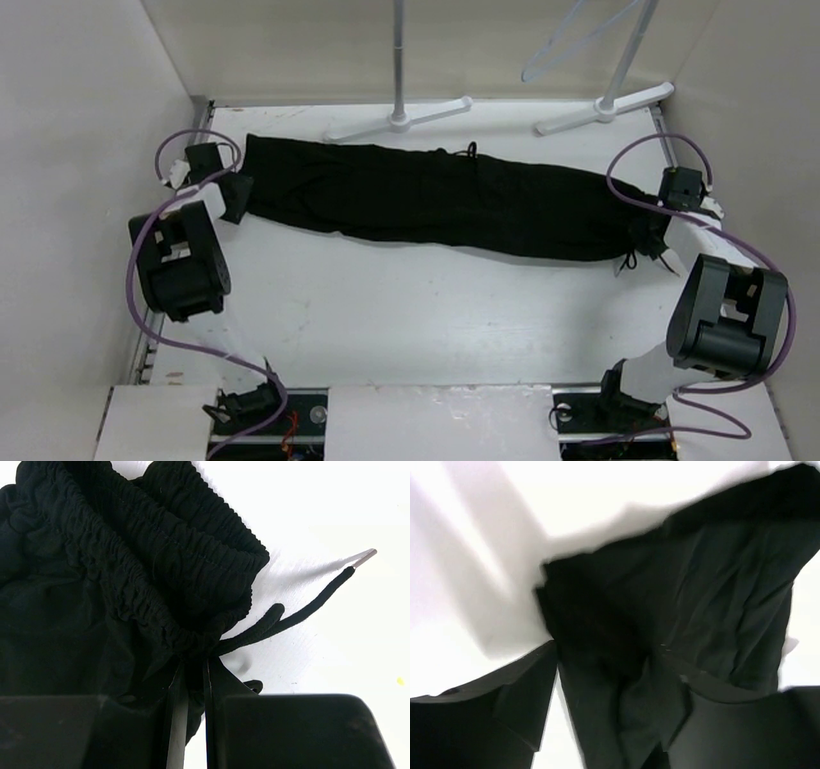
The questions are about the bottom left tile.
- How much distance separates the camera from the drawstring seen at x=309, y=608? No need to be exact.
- 16 centimeters
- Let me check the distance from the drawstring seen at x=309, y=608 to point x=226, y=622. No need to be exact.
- 6 centimeters
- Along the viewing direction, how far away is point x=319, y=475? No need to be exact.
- 14 centimeters
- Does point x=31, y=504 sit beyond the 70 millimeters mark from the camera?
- Yep
